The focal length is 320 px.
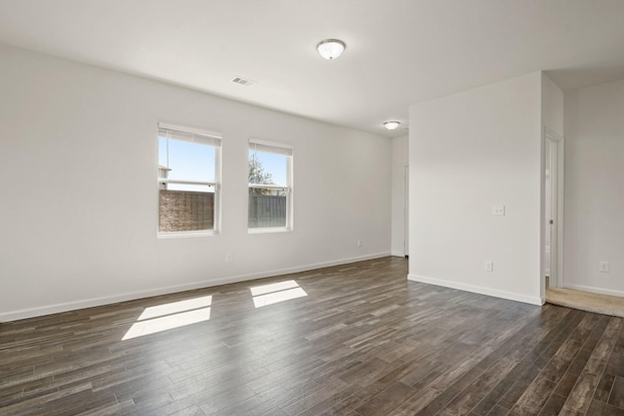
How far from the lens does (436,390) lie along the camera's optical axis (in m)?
2.04

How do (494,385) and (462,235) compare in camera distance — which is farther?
(462,235)

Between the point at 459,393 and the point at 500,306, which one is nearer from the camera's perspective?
the point at 459,393

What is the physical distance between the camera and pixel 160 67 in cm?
374

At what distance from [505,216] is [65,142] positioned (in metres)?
5.33

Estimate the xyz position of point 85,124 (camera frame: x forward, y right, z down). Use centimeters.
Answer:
(368, -261, -96)

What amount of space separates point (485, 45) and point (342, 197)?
3.79 metres

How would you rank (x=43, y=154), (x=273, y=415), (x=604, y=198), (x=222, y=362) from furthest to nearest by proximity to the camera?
(x=604, y=198) > (x=43, y=154) > (x=222, y=362) > (x=273, y=415)

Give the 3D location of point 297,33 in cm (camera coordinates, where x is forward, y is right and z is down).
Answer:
(297, -14, -164)

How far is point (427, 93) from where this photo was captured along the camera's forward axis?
455cm

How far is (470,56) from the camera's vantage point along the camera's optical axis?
11.1ft

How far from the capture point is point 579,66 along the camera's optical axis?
361 cm

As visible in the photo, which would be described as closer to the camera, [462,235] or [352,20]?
[352,20]

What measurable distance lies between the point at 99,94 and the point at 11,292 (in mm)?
2335

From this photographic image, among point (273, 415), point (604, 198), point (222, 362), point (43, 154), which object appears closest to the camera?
point (273, 415)

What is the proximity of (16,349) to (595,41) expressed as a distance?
5.92m

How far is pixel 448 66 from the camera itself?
11.9 ft

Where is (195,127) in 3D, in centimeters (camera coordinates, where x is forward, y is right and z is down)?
(450, -166, -114)

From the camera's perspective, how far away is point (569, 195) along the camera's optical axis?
4399 millimetres

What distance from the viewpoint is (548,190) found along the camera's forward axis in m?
4.51

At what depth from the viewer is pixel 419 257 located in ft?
16.4

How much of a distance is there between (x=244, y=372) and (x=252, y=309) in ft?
4.53

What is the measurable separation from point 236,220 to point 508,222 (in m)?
3.81
